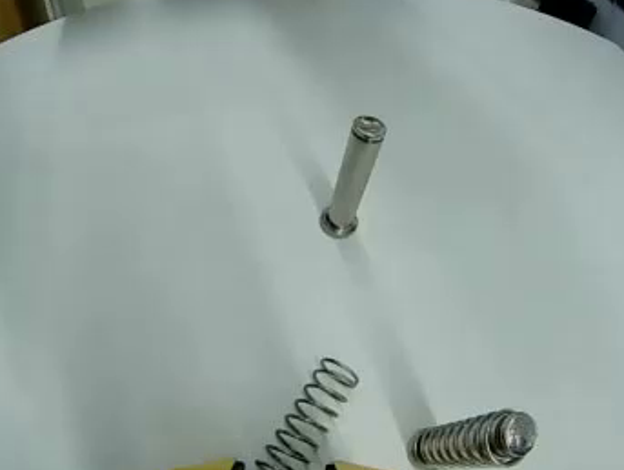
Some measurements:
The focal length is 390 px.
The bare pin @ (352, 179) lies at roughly 0.143 m from the camera.
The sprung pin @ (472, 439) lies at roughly 0.092 m from the camera.
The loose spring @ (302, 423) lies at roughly 0.125 m from the camera.
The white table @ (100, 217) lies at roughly 0.162 m from the camera.
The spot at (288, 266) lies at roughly 0.160 m from the camera.
